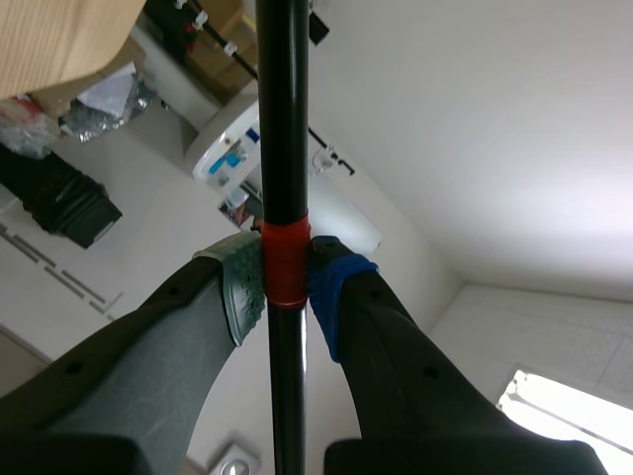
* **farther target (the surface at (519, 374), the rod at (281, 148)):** The surface at (519, 374).
